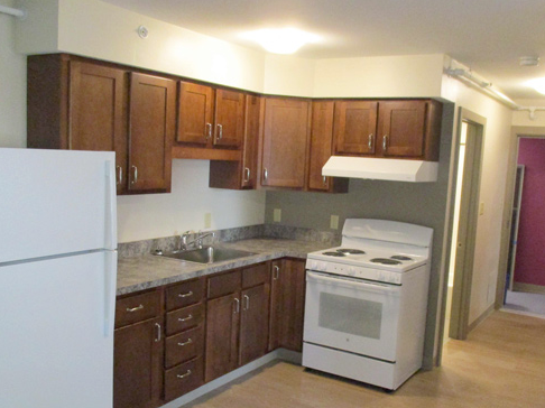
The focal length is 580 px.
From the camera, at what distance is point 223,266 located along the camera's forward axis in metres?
3.79

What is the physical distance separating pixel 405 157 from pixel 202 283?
68.4 inches

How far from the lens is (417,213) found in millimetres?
4504

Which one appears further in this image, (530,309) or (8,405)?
(530,309)

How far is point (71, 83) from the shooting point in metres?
3.08

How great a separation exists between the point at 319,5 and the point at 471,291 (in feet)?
11.4

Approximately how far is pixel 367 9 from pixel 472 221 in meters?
2.87

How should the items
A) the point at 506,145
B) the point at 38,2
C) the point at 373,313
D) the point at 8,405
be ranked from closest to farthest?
the point at 8,405 → the point at 38,2 → the point at 373,313 → the point at 506,145

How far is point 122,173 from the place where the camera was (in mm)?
3382

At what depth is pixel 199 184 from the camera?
4464mm

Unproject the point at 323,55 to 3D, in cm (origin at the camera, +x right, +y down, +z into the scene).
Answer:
(38, -110, 433)

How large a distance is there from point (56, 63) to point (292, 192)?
243cm

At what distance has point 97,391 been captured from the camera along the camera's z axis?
277 centimetres

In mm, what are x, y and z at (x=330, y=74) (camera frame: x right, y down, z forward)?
(447, -1000, 4484)

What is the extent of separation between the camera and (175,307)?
136 inches

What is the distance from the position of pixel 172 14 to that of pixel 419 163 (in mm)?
1969

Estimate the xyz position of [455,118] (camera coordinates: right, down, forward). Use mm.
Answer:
(1393, -651, 4371)

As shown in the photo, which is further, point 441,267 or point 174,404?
point 441,267

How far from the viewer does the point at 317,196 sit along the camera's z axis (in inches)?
195

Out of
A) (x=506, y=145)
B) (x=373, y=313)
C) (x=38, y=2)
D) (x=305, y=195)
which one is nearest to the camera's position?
(x=38, y=2)

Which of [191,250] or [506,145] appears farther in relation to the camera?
[506,145]

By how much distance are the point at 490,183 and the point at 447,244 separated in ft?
5.00

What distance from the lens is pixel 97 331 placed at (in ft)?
8.97
